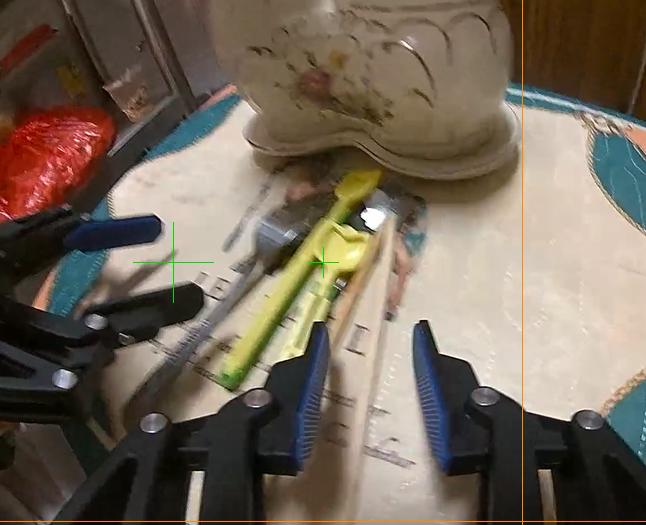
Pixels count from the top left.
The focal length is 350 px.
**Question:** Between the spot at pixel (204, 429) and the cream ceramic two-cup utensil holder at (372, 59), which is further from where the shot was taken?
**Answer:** The cream ceramic two-cup utensil holder at (372, 59), I'd say.

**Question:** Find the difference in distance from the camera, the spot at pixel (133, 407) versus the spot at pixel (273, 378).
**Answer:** 5.6 cm more distance.

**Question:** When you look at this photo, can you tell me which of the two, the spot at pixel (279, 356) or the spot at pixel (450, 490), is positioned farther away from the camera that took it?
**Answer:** The spot at pixel (279, 356) is more distant.

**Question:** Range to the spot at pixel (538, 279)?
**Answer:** Roughly 13.7 cm from the viewpoint.

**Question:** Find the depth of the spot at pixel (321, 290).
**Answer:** I'd say 15.7 cm.

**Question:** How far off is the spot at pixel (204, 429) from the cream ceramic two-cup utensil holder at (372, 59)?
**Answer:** Best guess: 14.9 cm.

